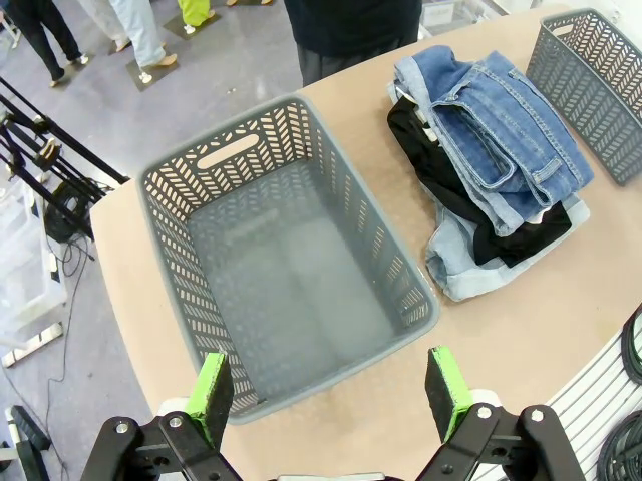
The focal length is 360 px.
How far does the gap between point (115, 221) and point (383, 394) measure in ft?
1.54

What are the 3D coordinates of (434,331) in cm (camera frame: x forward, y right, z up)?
(42.0, 14.1, -10.9)

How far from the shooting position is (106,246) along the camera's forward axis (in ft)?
1.65

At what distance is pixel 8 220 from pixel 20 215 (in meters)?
0.09

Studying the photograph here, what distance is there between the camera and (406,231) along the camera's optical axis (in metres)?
0.47

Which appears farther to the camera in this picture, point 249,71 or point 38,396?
point 249,71

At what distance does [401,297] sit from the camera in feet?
1.27

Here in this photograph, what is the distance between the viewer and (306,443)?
387 millimetres

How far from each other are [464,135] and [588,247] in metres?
0.27

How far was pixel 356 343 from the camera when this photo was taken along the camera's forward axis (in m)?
0.42

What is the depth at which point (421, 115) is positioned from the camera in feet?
1.39

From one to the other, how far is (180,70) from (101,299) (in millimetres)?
1358

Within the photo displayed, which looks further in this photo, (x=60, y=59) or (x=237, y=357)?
(x=60, y=59)

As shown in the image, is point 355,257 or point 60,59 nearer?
point 355,257

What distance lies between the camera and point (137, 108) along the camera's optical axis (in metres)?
1.79

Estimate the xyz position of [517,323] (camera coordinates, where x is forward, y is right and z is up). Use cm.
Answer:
(41.1, 25.4, -10.5)

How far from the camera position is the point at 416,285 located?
0.33 m

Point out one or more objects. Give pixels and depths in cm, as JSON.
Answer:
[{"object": "dark blue denim bottoms", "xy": [502, 120], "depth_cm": 36.8}]
